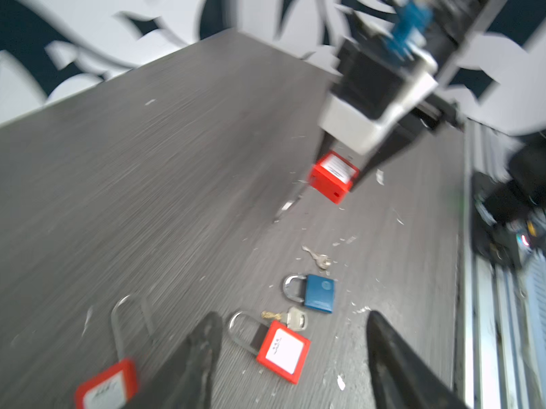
The blue padlock seen at (320, 286), length end to end?
=> 6.4 cm.
How long do you think the red padlock seen at (281, 354) is?
=> 9.0 cm.
how far between the key seen at (322, 260) and the red padlock seen at (281, 354)
=> 12.1 cm.
closer one? the red padlock seen at (281, 354) / the blue padlock seen at (320, 286)
=> The red padlock.
